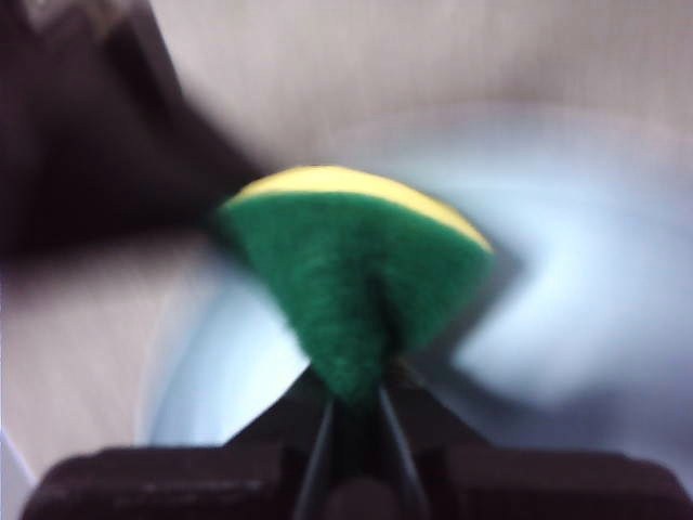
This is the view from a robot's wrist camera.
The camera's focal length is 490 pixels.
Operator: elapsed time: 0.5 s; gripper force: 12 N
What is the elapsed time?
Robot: 0.5 s
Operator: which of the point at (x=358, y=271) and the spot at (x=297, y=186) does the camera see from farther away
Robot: The spot at (x=297, y=186).
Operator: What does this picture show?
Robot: A dark gripper pinches a green and yellow sponge-like item above a blurry, pale bluish round surface that looks like a plate.
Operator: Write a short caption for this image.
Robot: A gripper holds a green and yellow scrubber over a pale dish.
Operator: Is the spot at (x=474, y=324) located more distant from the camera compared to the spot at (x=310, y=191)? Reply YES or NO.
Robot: YES.
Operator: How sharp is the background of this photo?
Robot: Very blurry
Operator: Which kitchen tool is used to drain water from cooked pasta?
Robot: A colander
